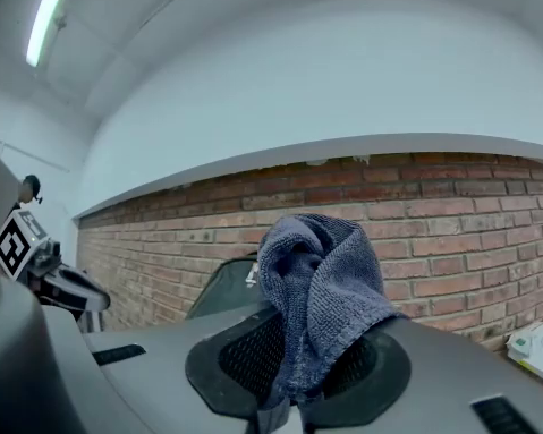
Prompt: Out of pixel (331, 78) and pixel (172, 222), which is closer in? Use a full sentence.
Response: Of pixel (331, 78) and pixel (172, 222), nearest the camera position is pixel (331, 78).

Prompt: Work out whether pixel (218, 258) or pixel (443, 108) is the more distant one. Use a full sentence.
Response: Between pixel (218, 258) and pixel (443, 108), the object deeper in the scene is pixel (218, 258).

Prompt: Estimate depth: pixel (247, 244). Use a full sentence.
Response: Pixel (247, 244) appears at a camera distance of 0.599 m.

Prompt: Please verify whether the lens is less than 0.4 m from pixel (248, 161). (Y/N)
Response: N.

Prompt: Can you tell how far pixel (200, 162) is from the camera? Use a full sentence.
Response: Looking through the camera, pixel (200, 162) is about 0.576 m away.

